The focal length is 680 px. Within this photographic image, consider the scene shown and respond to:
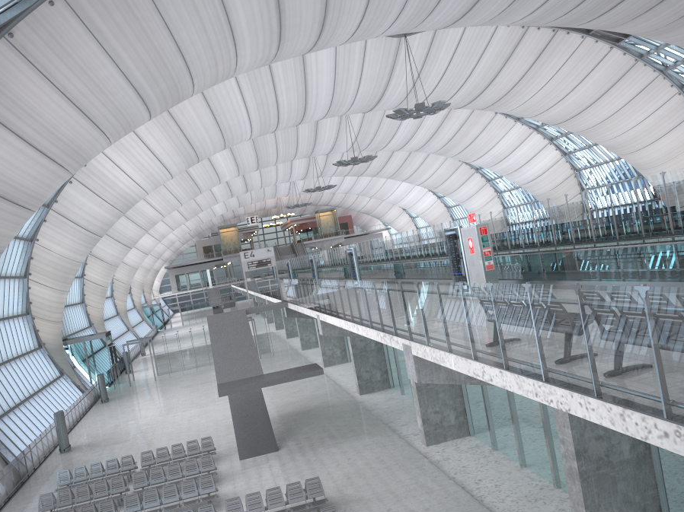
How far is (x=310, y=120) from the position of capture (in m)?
49.7

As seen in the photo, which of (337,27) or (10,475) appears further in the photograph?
(337,27)

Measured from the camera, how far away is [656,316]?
5.06m

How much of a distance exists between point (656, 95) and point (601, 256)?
40127 millimetres

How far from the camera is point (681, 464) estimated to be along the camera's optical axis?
12.0m

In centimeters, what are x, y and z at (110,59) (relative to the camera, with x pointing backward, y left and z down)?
(-2388, 809, -689)

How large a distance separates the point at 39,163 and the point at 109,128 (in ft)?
10.2

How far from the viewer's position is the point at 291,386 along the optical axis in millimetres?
36965

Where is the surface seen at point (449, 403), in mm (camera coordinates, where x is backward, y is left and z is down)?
(-22455, -3573, 4929)

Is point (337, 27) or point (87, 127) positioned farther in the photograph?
point (337, 27)

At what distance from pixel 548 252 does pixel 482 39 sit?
102ft

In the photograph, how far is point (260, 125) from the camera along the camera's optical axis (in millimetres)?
46206

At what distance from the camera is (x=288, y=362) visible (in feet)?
151

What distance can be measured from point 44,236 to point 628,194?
1388 inches

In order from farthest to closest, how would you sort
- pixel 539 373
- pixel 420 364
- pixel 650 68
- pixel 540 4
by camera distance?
1. pixel 650 68
2. pixel 540 4
3. pixel 420 364
4. pixel 539 373

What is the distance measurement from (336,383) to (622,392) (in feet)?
102

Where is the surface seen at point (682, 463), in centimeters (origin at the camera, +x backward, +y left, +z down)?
(-1194, -609, 372)

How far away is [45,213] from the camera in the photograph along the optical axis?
3979 centimetres

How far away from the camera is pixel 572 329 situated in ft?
20.7

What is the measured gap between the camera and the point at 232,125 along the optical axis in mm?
44188

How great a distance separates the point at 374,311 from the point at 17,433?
24.4m

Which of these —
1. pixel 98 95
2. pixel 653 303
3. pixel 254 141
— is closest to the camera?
pixel 653 303

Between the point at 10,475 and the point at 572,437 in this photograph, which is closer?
the point at 572,437
